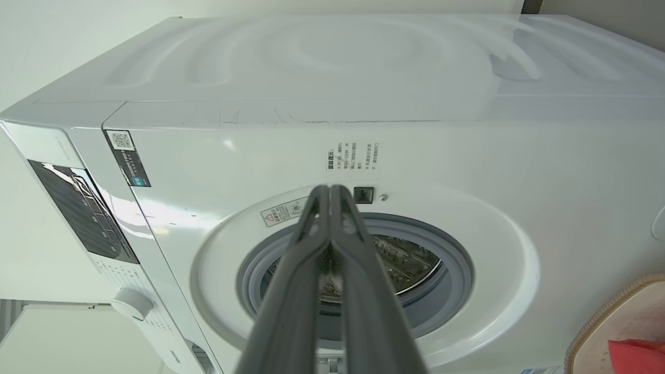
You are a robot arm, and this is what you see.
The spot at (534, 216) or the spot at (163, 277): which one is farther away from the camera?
the spot at (163, 277)
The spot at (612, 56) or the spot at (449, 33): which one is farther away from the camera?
the spot at (449, 33)
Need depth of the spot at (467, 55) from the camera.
43.9 cm
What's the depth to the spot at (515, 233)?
38.5 cm
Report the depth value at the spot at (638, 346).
39.3 cm
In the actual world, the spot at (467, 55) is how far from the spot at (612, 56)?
21.2 cm
